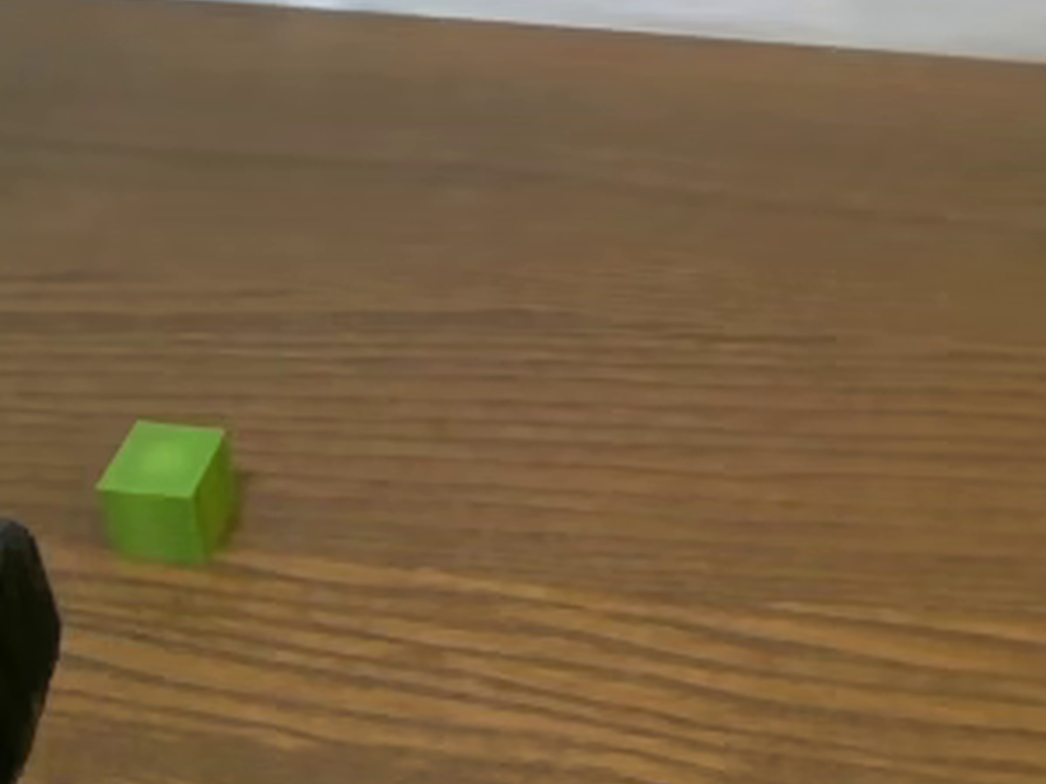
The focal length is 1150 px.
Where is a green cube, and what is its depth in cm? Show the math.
Location: (166, 484)
Edges: (161, 557), (175, 424)
Size in the image = sqrt((175 - 161)^2 + (557 - 424)^2) = 134 px
Physical size ≈ 3.6 cm
Distance from the camera = focal length * physical size / size in the image = 1150 * 3.6 / 134 = 30.9 cm
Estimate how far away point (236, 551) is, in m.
0.319
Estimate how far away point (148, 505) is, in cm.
30.3
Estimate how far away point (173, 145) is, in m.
0.512
